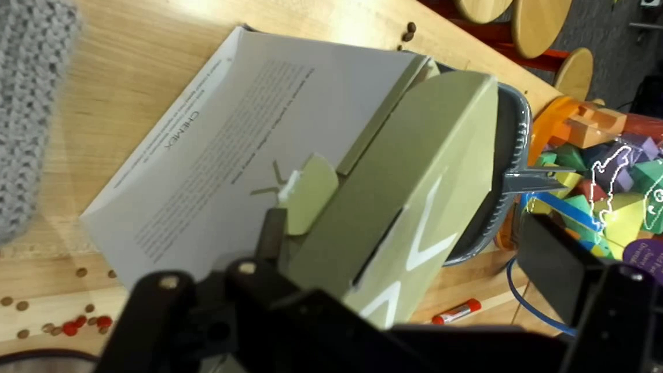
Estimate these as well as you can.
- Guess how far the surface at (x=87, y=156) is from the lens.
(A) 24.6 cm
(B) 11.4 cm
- A
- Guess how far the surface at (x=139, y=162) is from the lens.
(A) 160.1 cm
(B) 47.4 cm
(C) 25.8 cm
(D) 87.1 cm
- C
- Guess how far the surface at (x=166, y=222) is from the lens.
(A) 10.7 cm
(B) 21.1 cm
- B
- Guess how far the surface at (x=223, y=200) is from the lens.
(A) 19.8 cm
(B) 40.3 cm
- A
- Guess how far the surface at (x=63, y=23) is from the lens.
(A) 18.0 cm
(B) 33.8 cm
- A
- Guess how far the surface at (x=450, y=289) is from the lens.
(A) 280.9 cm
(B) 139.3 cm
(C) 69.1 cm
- C
